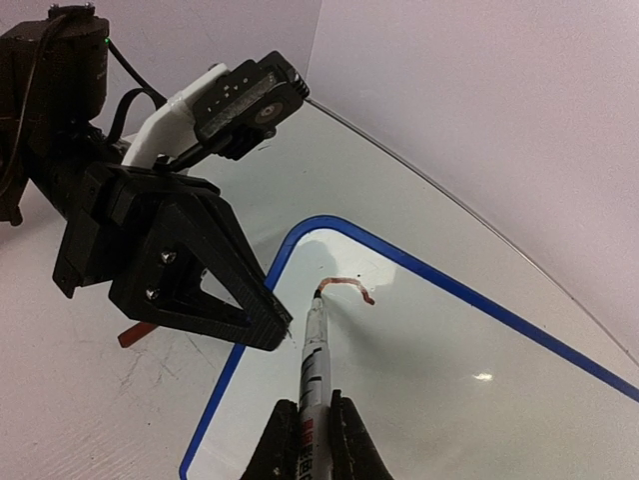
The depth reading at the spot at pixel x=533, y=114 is 40.7 centimeters.
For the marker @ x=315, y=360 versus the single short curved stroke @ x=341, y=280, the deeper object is the single short curved stroke.
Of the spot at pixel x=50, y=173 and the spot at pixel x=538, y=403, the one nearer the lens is the spot at pixel x=538, y=403.
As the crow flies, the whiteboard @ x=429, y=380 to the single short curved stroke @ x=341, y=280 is 5.7 centimeters.
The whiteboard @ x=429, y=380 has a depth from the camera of 13.2 centimeters.
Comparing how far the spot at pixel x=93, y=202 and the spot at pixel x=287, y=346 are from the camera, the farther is the spot at pixel x=287, y=346.
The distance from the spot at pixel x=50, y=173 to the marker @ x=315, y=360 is 17.3 centimeters.
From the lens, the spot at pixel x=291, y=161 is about 51.4 centimeters away.
